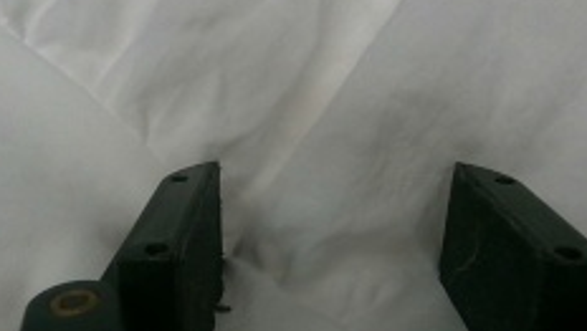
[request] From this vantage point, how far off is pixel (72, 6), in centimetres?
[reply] Approx. 14.7 centimetres
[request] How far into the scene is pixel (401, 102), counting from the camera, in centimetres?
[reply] Approx. 11.5 centimetres
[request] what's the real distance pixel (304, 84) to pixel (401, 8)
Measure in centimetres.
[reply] Approx. 2.6 centimetres
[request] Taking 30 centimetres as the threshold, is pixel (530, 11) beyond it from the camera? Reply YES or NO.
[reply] NO
